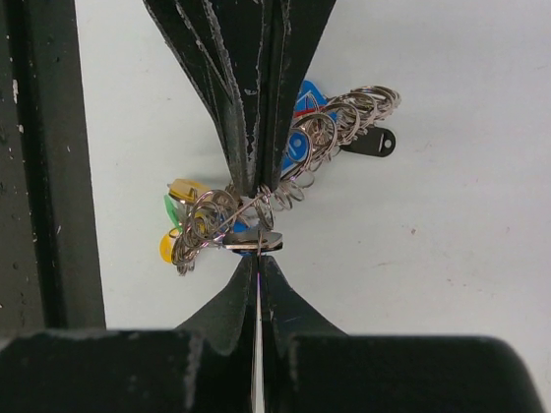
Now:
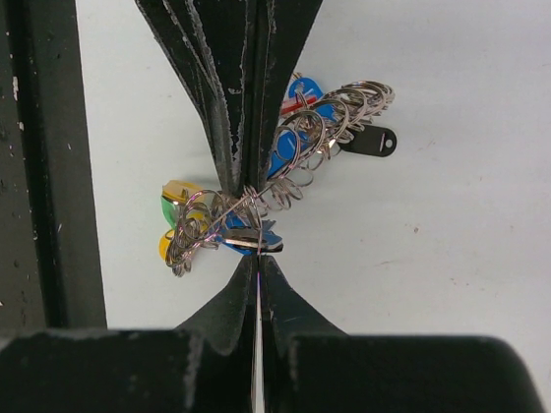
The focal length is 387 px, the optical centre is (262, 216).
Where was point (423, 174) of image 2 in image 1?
[420, 176]
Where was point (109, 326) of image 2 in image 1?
[109, 327]
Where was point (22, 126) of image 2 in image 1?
[21, 129]
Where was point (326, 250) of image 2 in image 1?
[324, 251]
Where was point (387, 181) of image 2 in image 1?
[384, 182]
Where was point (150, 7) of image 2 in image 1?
moved
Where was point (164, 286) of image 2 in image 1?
[164, 287]
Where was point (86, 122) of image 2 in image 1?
[85, 124]
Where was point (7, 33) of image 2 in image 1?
[7, 37]
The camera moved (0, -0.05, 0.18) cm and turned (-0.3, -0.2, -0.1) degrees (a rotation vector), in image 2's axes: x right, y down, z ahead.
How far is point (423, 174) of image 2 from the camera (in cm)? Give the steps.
Same point in image 1: (420, 176)
Lens distortion: small
With the camera's turn undone = (420, 176) rotated by (0.3, 0.2, 0.1) degrees = (422, 174)
Shift in x = 422 - 423 = -1 px, too small to triangulate
Depth by eye ≈ 30.9 cm
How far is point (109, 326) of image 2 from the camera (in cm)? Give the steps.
Same point in image 1: (109, 327)
Lens distortion: small
With the camera's turn undone = (109, 327) rotated by (0.3, 0.2, 0.1) degrees = (111, 324)
Shift in x = 111 - 109 = 2 px, too small to triangulate
Depth by eye ≈ 30.4 cm
